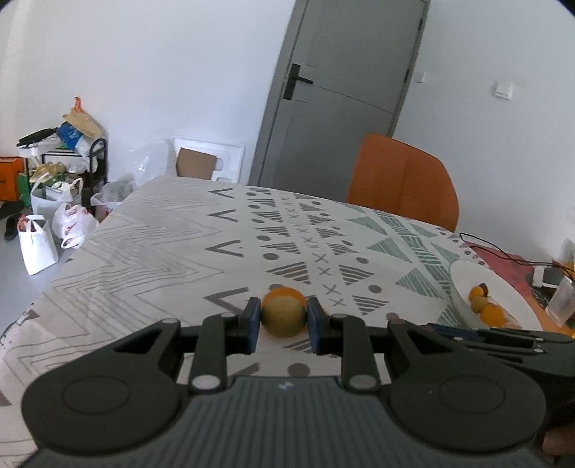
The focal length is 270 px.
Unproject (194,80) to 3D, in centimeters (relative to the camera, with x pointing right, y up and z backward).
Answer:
(-54.7, 95.7, -132.1)

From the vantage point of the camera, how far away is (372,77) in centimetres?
144.9

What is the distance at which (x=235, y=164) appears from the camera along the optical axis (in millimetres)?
1622

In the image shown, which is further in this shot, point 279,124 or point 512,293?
point 279,124

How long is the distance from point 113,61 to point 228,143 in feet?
3.224

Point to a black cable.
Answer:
(495, 248)

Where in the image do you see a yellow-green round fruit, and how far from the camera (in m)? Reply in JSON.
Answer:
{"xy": [283, 317], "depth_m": 0.133}

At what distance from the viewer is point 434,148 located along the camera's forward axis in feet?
4.172

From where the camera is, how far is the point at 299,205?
47.7 centimetres

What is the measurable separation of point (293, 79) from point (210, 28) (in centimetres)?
60.9

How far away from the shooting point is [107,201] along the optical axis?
4.232 ft

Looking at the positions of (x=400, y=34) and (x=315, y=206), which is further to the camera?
(x=400, y=34)

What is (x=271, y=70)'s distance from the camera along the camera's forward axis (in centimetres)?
136.8

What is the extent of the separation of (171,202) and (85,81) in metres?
1.672

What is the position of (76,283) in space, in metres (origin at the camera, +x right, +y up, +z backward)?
(-0.198, -0.040, -0.193)

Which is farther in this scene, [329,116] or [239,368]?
[329,116]

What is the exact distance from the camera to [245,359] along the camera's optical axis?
193mm

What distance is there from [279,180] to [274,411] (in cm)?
174.2

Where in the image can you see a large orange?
[282, 291]

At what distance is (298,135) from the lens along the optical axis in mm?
1601
